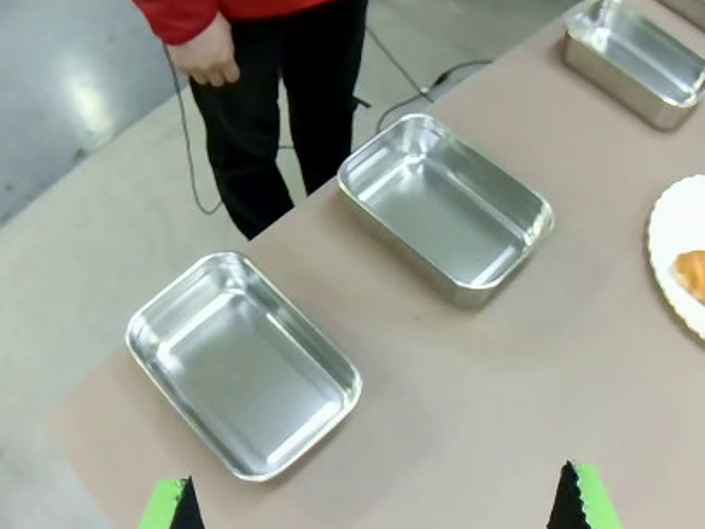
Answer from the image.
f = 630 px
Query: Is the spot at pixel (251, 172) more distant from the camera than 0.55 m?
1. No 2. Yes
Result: 2. Yes
